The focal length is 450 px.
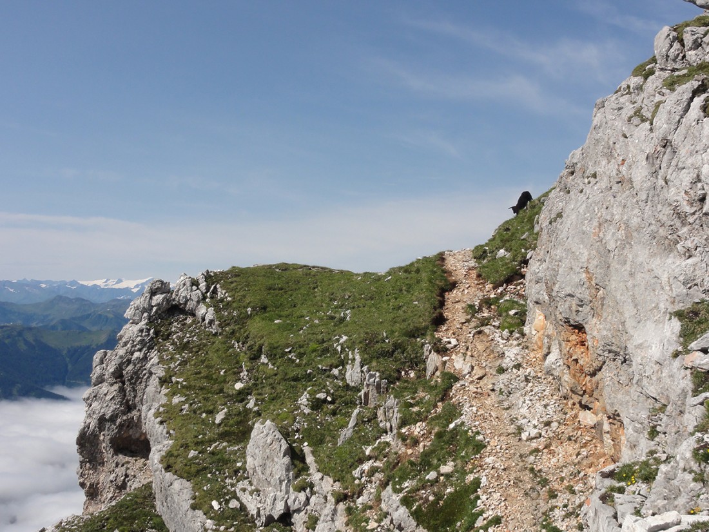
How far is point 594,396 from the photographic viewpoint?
2211 cm

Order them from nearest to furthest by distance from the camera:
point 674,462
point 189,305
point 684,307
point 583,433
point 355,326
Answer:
point 674,462 → point 684,307 → point 583,433 → point 355,326 → point 189,305

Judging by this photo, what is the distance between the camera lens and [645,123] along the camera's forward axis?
21453 mm

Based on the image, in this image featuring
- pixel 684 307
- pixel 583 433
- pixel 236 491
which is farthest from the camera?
pixel 236 491

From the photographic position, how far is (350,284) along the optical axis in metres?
51.4

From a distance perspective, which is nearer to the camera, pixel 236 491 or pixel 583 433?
pixel 583 433

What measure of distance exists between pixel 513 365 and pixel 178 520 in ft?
90.0

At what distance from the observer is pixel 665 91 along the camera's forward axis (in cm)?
2188

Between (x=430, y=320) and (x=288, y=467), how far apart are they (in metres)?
15.3

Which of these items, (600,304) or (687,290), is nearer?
(687,290)

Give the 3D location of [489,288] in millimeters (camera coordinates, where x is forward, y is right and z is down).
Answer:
(37188, 11281, 1885)

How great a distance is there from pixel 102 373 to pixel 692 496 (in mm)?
55290

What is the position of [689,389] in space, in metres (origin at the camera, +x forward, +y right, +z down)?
(14.87, 11.18, 4.13)

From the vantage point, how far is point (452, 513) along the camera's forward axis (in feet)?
71.2

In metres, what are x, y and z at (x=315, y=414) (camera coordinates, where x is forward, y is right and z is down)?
(35.19, -3.08, 11.72)

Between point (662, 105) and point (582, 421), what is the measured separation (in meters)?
15.5

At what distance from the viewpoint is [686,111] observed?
62.4 ft

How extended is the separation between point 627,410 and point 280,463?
21922mm

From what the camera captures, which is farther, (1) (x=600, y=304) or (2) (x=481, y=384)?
(2) (x=481, y=384)

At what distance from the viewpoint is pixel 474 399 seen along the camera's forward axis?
2761cm

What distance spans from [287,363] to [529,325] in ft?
71.7

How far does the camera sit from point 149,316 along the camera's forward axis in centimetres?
5266

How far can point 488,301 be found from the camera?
35125mm
